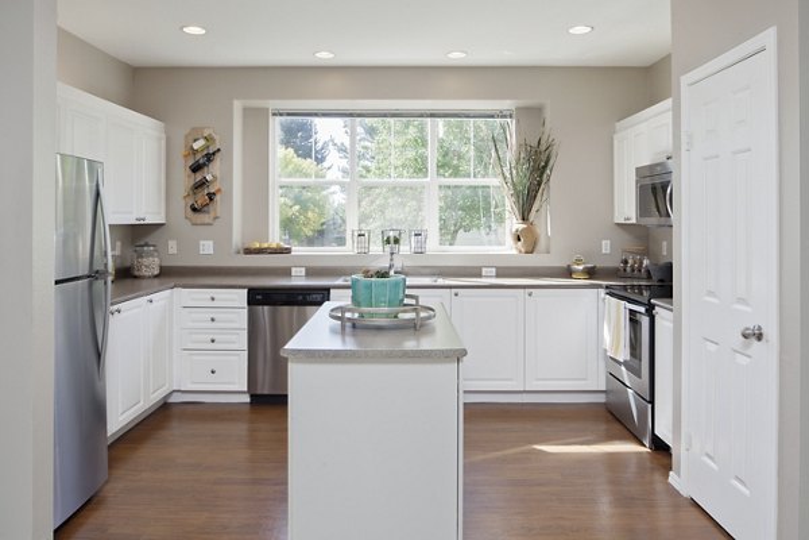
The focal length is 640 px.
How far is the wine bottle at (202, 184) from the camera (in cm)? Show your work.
Edges: (190, 189), (215, 176)
Physical size ≈ 22.4 cm
Size in the image = √((215 − 190)² + (189 − 176)²) = 28 px
Distance = focal length × physical size ÷ size in the image = 640 × 22.4 ÷ 28 = 512.0 cm
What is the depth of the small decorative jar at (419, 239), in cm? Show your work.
Edges: (418, 228), (418, 254)
Physical size ≈ 20.8 cm
Size in the image = 254 − 228 = 26 px
Distance = focal length × physical size ÷ size in the image = 640 × 20.8 ÷ 26 = 512.0 cm
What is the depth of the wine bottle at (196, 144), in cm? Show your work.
Edges: (182, 153), (213, 140)
Physical size ≈ 26.9 cm
Size in the image = √((213 − 182)² + (153 − 140)²) = 34 px
Distance = focal length × physical size ÷ size in the image = 640 × 26.9 ÷ 34 = 506.4 cm
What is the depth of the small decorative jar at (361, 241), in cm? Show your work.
Edges: (361, 228), (361, 254)
Physical size ≈ 21.3 cm
Size in the image = 254 − 228 = 26 px
Distance = focal length × physical size ÷ size in the image = 640 × 21.3 ÷ 26 = 524.3 cm
